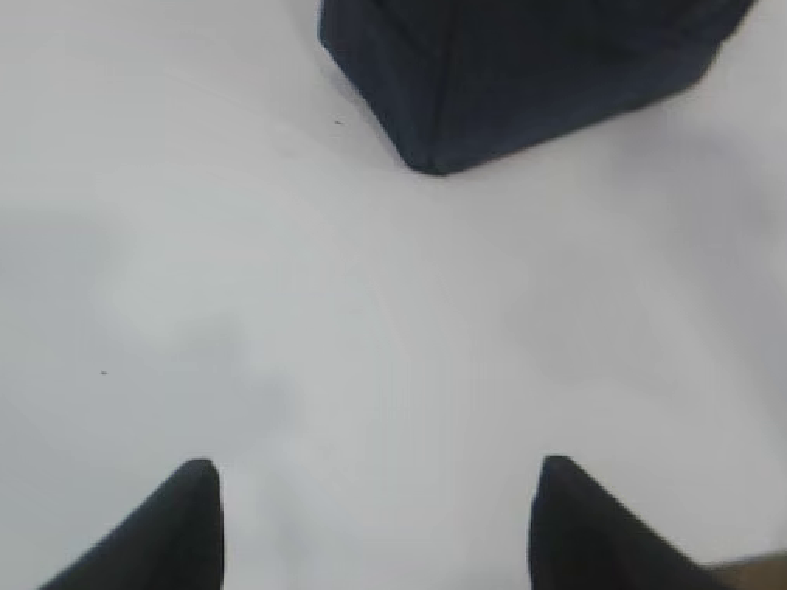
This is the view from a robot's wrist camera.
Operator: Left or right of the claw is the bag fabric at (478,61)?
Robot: right
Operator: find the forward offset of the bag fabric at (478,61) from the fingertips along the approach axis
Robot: 27.8 centimetres
